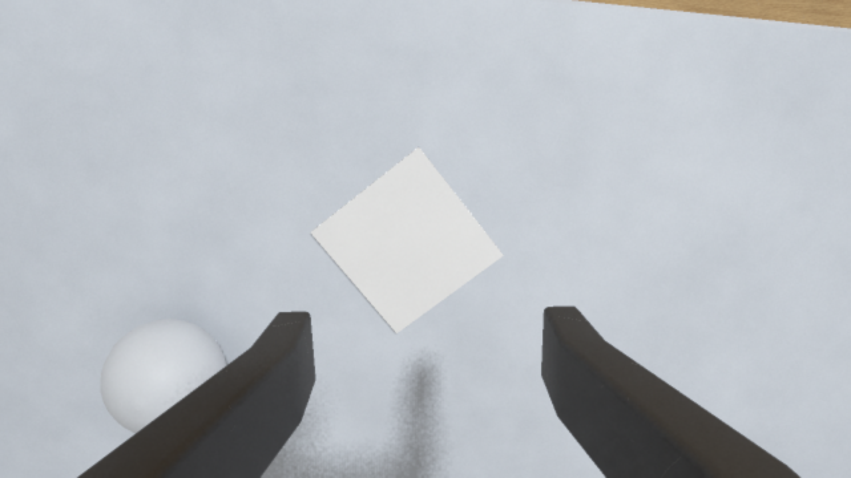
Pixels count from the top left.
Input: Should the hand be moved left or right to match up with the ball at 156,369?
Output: left
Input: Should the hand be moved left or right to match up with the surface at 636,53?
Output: right
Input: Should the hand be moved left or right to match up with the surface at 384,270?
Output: left
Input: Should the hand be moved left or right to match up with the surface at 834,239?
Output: right
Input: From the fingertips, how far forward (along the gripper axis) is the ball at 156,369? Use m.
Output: roughly 0.090 m
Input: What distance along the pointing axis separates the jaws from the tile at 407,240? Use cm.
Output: roughly 13.9 cm
